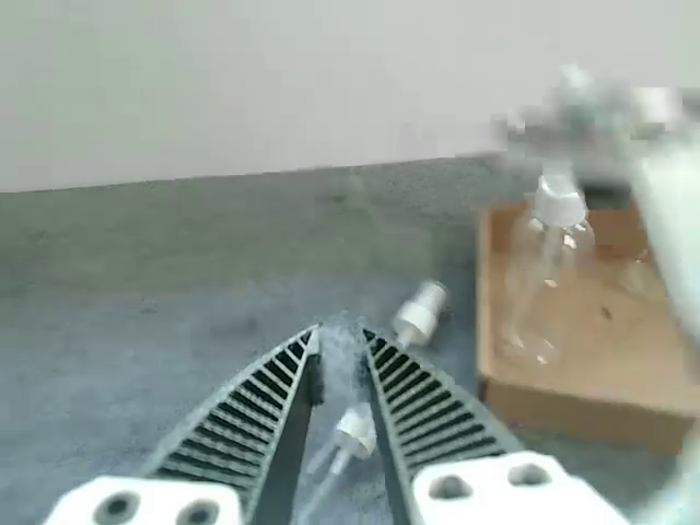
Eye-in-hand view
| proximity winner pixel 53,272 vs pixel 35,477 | pixel 35,477 |
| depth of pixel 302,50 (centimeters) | 41.2 |
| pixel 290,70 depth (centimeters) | 42.2 |
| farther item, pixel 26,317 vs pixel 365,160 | pixel 365,160 |
